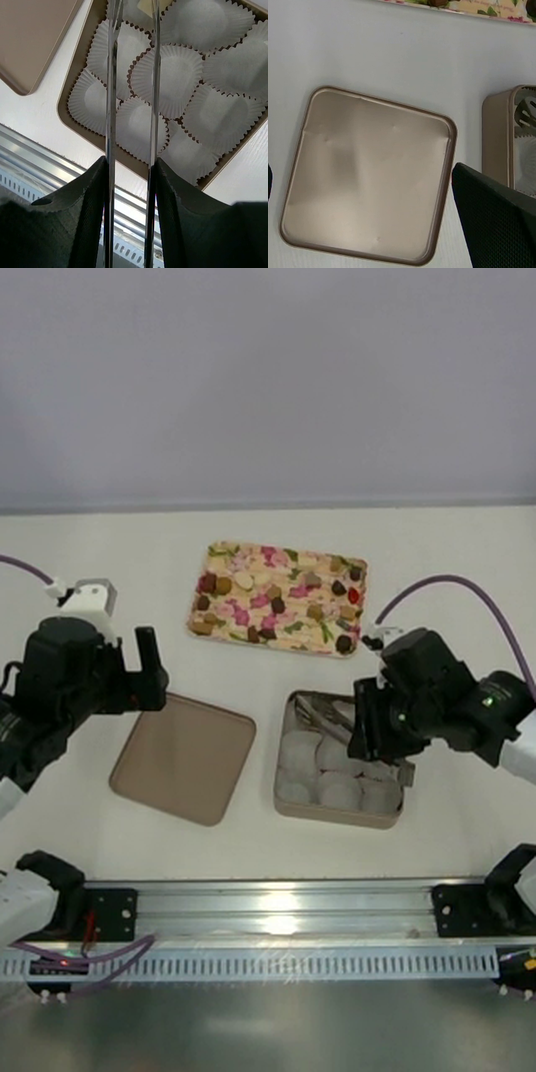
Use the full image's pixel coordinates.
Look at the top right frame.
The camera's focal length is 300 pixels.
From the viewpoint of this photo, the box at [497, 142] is 35.4 centimeters away.
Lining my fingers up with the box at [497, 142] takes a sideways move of 16.0 centimeters right.
